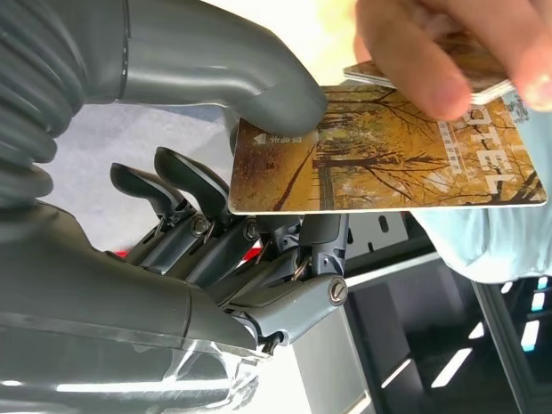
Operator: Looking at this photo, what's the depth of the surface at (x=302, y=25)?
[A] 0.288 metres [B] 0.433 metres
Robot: B
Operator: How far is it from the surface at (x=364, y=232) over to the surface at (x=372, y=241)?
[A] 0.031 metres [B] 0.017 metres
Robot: A
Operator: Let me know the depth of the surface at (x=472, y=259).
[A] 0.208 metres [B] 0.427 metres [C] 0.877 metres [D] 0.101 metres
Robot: B
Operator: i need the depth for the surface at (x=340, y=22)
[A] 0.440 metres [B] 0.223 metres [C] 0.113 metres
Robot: A
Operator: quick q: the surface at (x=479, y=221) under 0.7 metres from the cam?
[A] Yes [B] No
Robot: A
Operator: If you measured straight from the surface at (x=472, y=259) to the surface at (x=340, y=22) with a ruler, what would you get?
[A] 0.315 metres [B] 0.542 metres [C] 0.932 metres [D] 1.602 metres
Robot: A
